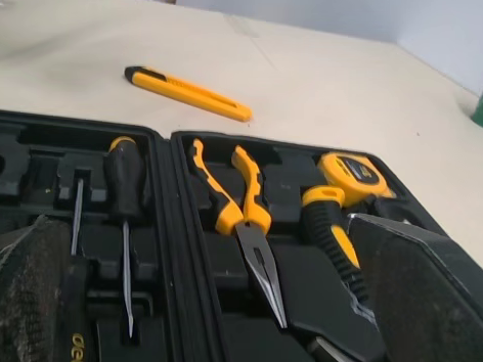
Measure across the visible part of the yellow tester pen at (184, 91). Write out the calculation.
True span ≈ 14.5 cm
Edges: (124, 71), (251, 115)
Span in pixels = √((251 − 124)² + (115 − 71)²) = 134 px
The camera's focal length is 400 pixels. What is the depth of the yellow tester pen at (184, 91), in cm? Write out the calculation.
Distance = focal length × true span / span in pixels = 400 × 14.5 / 134 = 43.3 cm
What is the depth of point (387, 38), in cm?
87.0
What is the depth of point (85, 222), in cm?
23.4
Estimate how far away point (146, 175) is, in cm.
27.0
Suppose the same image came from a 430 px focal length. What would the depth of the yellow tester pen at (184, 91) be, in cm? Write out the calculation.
Distance = focal length × true span / span in pixels = 430 × 14.5 / 134 = 46.5 cm
